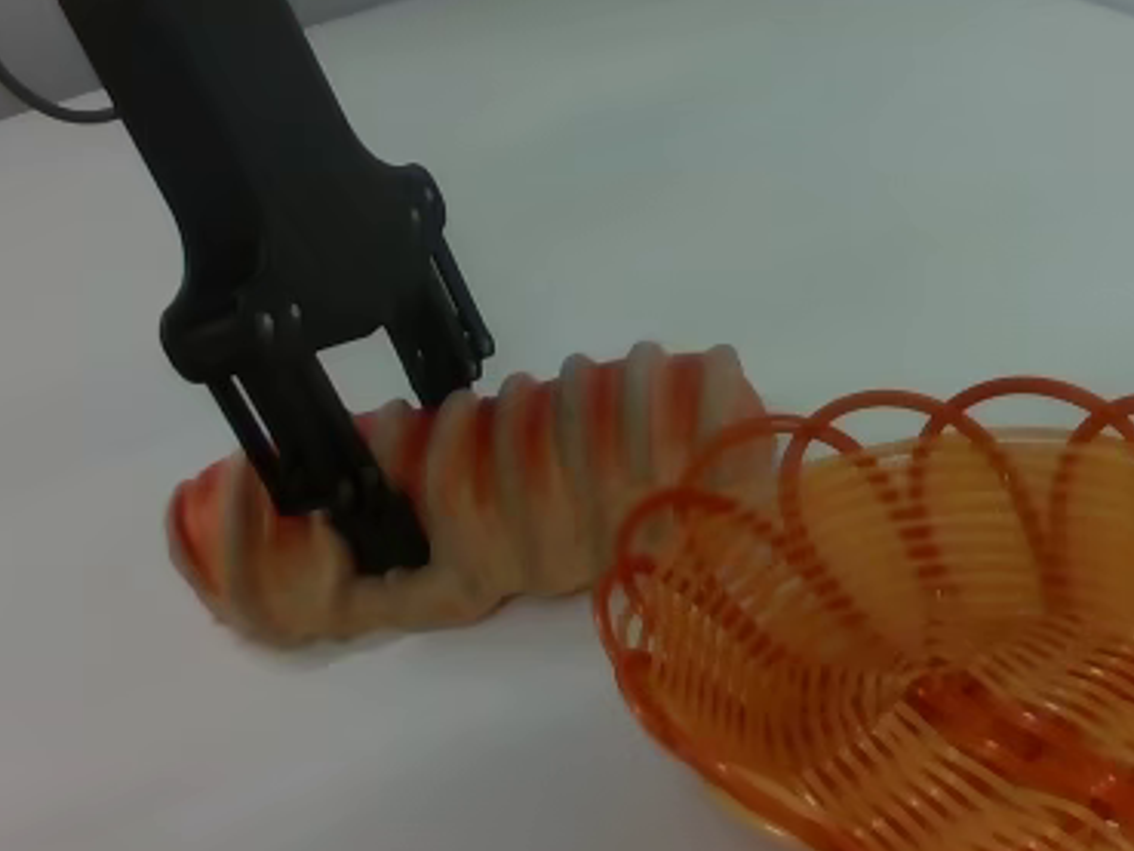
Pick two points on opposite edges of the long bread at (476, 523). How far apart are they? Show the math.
Real size ~ 5.0 cm
Opposite edges: (447, 404), (498, 610)
Apparent size = sqrt((498 - 447)**2 + (610 - 404)**2) = 212 px
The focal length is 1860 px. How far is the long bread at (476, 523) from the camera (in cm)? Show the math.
Distance = focal length * real size / apparent size = 1860 * 5.0 / 212 = 43.9 cm
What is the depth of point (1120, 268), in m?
0.547
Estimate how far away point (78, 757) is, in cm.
41.5
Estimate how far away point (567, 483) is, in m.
0.431
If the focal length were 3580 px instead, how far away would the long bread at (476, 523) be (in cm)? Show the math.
Distance = focal length * real size / apparent size = 3580 * 5.0 / 212 = 84.4 cm
